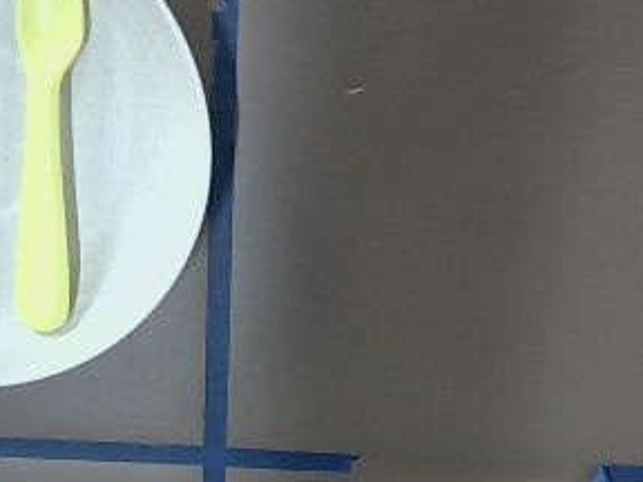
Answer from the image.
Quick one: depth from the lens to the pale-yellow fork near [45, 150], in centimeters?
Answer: 40.2
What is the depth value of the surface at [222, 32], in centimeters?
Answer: 39.8
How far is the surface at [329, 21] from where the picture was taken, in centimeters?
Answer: 39.5
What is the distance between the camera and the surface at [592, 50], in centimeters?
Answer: 39.7
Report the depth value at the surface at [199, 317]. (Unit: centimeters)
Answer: 43.6
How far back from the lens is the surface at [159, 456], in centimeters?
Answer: 45.6
